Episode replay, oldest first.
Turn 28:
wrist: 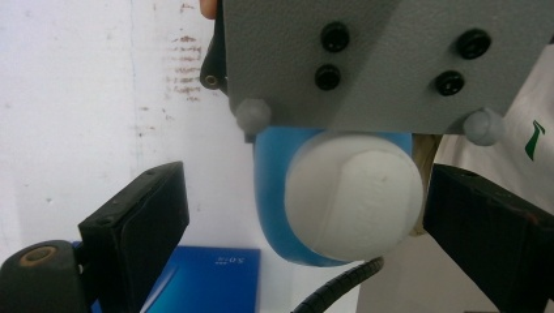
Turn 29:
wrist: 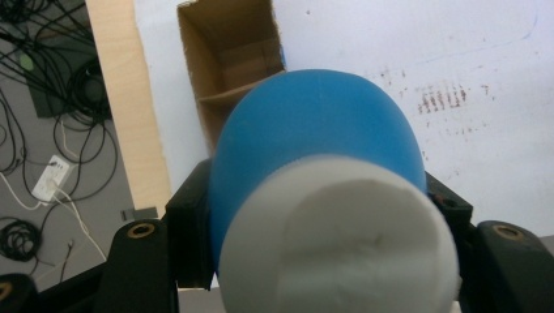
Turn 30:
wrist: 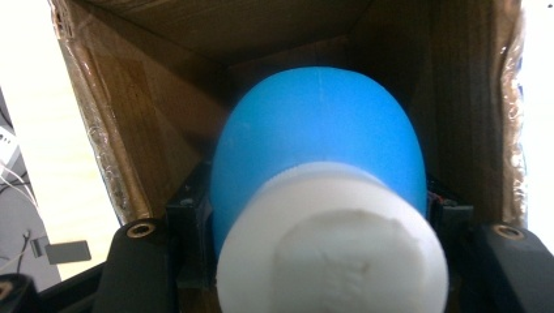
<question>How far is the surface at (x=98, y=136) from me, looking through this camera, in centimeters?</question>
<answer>7.0 cm</answer>
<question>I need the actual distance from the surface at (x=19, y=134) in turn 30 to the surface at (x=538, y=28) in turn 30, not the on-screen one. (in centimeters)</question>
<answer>44.5 cm</answer>
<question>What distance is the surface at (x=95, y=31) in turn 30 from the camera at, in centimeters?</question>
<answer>7.1 cm</answer>
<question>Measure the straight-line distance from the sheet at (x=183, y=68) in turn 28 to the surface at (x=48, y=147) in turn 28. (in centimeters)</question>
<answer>19.4 cm</answer>
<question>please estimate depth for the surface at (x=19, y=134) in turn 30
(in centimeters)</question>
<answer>26.9 cm</answer>
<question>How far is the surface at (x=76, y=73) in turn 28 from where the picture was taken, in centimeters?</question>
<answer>32.4 cm</answer>
